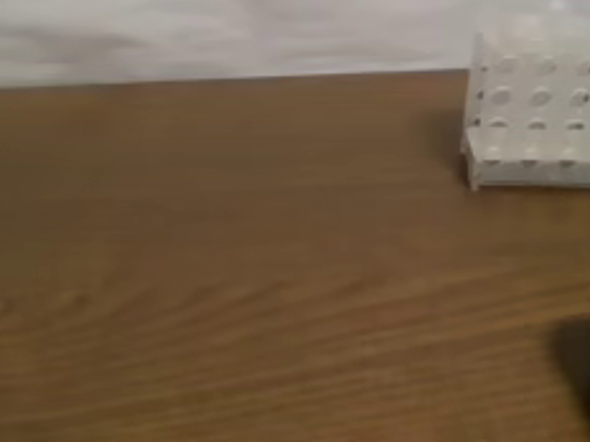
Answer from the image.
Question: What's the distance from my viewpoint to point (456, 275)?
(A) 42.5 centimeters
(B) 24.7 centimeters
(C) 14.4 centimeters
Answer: A

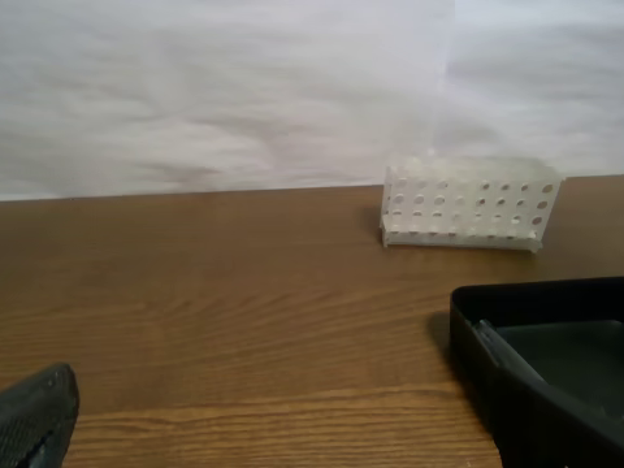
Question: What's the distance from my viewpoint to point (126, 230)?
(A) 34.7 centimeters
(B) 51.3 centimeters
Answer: B

